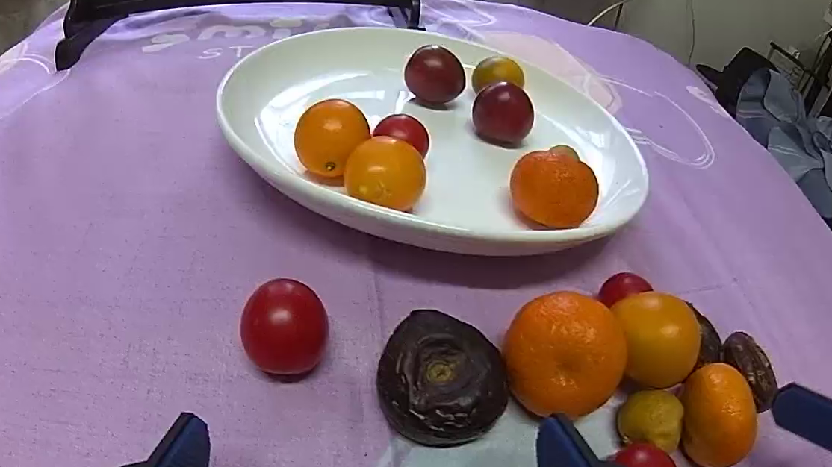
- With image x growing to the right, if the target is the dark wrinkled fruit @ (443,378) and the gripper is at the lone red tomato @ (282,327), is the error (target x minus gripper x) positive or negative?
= positive
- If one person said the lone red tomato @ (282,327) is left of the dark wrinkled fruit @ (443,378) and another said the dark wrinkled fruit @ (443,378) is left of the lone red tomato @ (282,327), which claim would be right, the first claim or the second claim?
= the first claim
